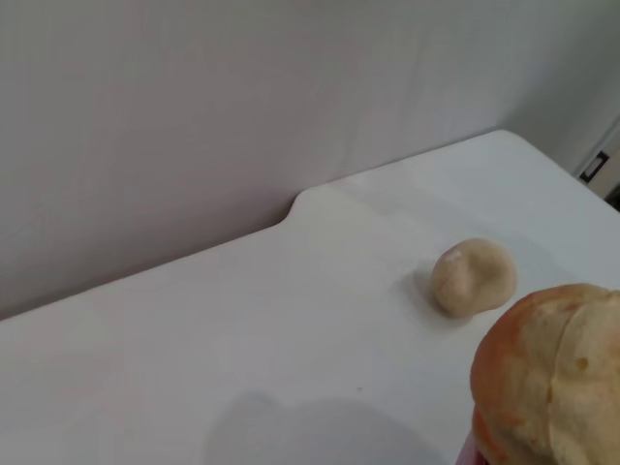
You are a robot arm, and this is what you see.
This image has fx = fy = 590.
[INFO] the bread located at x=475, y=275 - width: 6.0 cm
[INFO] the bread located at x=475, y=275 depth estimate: 43.1 cm
